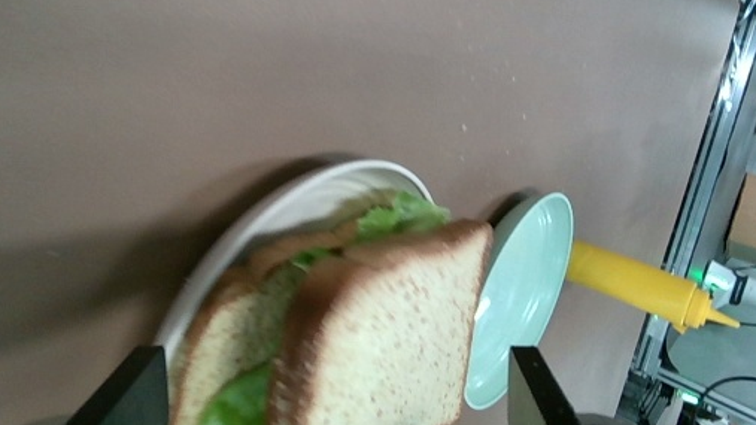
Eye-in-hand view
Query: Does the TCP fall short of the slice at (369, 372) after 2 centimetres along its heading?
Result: Yes
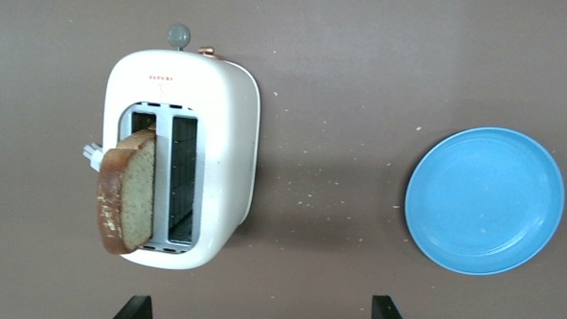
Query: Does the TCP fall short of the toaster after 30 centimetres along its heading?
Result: No
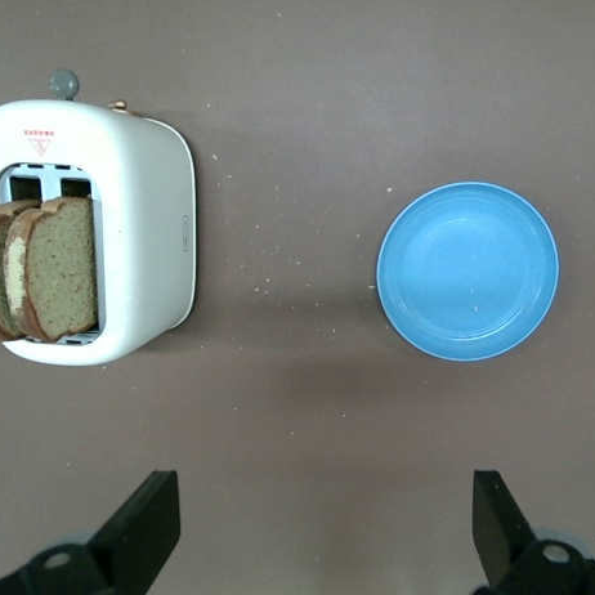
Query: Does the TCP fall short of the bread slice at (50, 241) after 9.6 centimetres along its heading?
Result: Yes
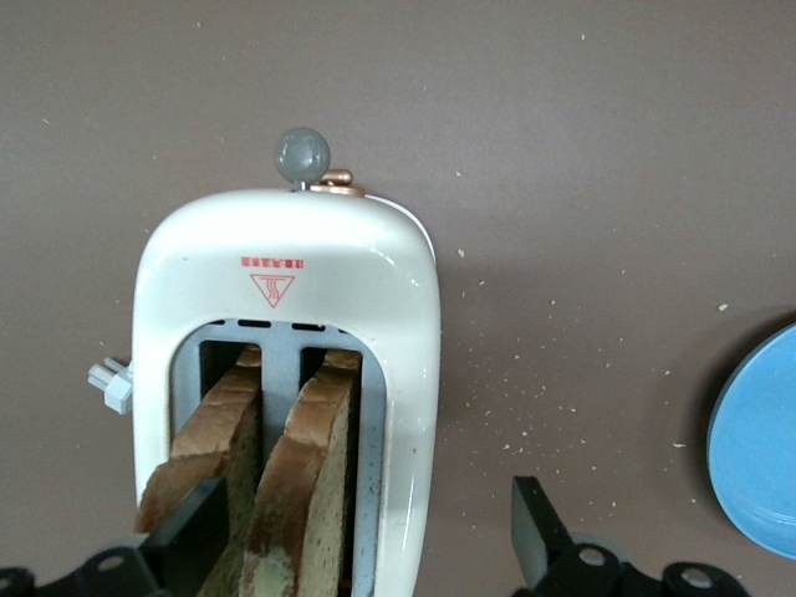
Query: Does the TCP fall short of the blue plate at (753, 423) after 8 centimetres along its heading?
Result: Yes
